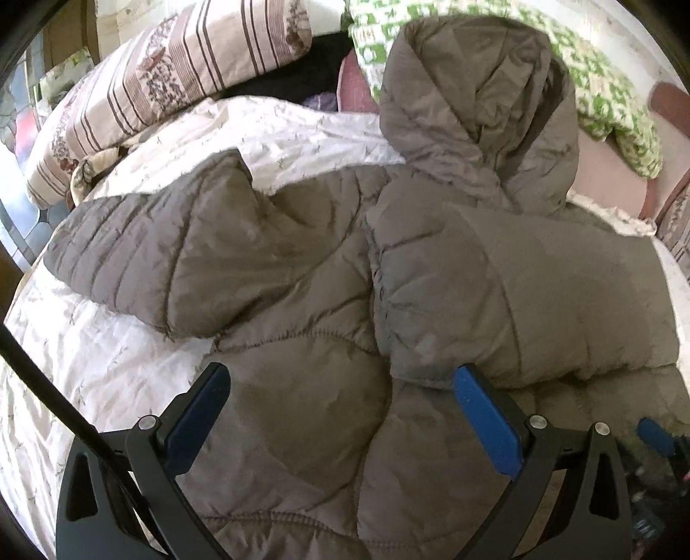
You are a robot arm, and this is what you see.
**Question:** Find the distance between pixel (x=165, y=415) and the camera.
**Answer:** Roughly 7 cm

**Question:** What's the distance from my viewpoint to pixel (x=466, y=373)?
**Answer:** Roughly 10 cm

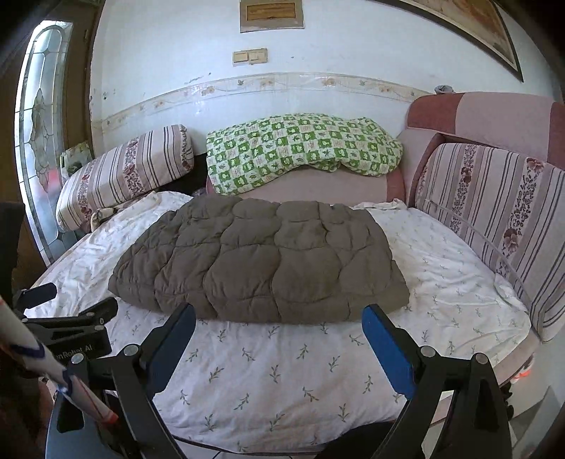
**Question:** Find the distance between pixel (x=147, y=267) and the camera.
**Answer:** Roughly 33 cm

**Question:** What's the distance from my viewpoint to pixel (x=336, y=189)?
**Answer:** Roughly 78 cm

